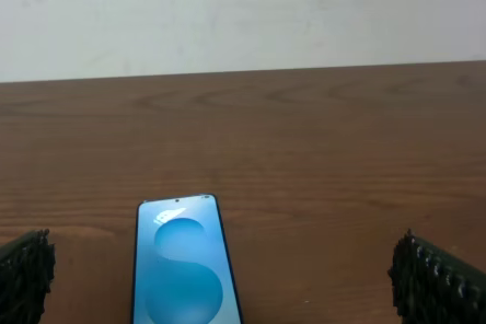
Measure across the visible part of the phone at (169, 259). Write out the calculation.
True size ≈ 7.3 cm
Opposite edges: (135, 259), (228, 259)
Size in the image = 228 - 135 = 93 px
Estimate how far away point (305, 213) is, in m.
0.33
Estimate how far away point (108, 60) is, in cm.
57.4
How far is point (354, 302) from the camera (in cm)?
25.7
